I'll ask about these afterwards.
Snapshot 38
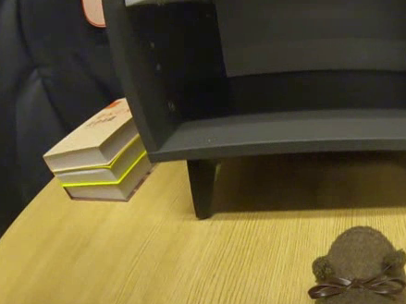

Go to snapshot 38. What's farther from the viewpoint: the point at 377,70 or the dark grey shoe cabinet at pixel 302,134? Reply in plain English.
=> Farther: the point at 377,70
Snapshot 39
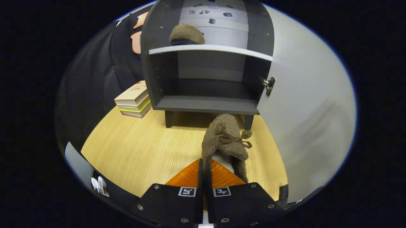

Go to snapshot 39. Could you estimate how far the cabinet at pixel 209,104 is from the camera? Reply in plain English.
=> It's roughly 29.8 cm from the lens.
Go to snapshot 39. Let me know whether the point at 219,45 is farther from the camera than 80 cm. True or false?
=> false
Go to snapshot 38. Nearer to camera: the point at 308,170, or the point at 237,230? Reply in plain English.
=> The nearer one is the point at 237,230.
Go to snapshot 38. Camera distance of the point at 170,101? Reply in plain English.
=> The depth is 34.8 cm.
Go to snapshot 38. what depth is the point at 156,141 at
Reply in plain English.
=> Its depth is about 31.8 cm.
